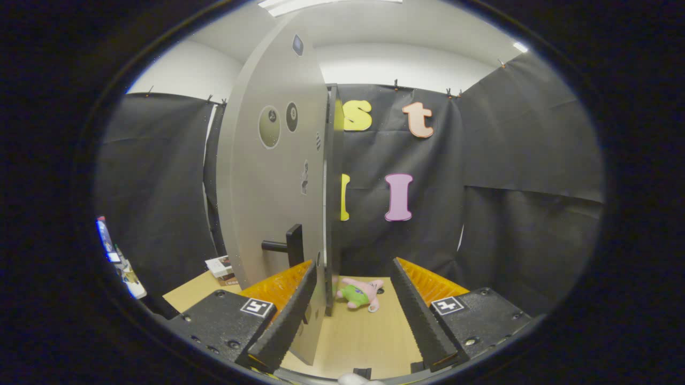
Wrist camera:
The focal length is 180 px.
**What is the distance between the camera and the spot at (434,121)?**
91.8 centimetres.

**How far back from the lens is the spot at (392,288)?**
81.6 centimetres.

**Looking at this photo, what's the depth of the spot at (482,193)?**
78.8 centimetres.

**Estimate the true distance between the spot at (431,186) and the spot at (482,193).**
33.2 centimetres.

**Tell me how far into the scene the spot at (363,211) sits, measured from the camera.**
104.0 centimetres.

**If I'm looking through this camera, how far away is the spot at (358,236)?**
106.1 centimetres.

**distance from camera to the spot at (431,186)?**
97.5 centimetres.

